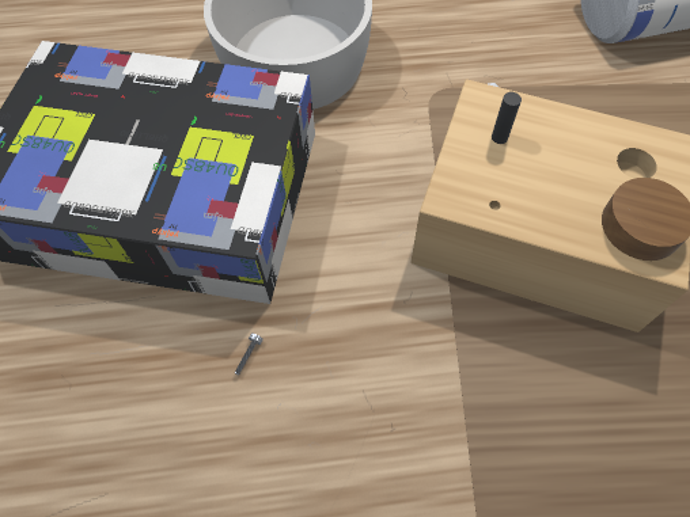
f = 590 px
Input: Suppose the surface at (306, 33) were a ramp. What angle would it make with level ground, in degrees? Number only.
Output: 0
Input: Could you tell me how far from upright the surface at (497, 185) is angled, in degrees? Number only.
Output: 90
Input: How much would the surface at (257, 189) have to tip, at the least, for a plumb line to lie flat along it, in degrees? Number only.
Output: 90
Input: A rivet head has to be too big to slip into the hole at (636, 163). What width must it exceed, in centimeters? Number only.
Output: 2
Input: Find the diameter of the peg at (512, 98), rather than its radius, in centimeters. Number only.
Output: 1
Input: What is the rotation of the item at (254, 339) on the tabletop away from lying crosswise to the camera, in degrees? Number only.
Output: 66
